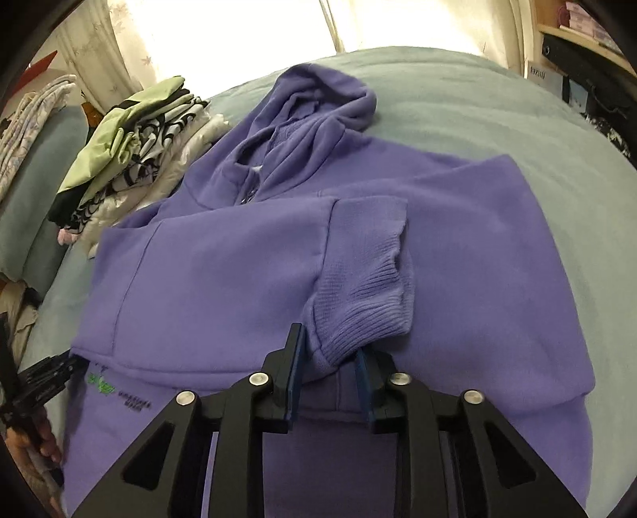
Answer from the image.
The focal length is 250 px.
1. Can you see the hoodie?
yes
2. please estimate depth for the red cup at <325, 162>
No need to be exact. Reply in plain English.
This image doesn't seem to have a red cup in it.
3. When you look at this photo, can you tell me which of the two, the point at <323, 68> or the point at <223, 409>, is positioned farther away from the camera that took it? Reply in plain English.
I think the point at <323, 68>.
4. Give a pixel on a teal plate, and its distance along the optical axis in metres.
I don't see the teal plate anywhere in the frame.
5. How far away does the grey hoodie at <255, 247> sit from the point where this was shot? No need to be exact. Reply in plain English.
This image doesn't seem to have a grey hoodie in it.
6. How far does the point at <245, 471> sit from the point at <511, 131>? No need to be exact. Reply in plain English.
Close to 0.40 m.
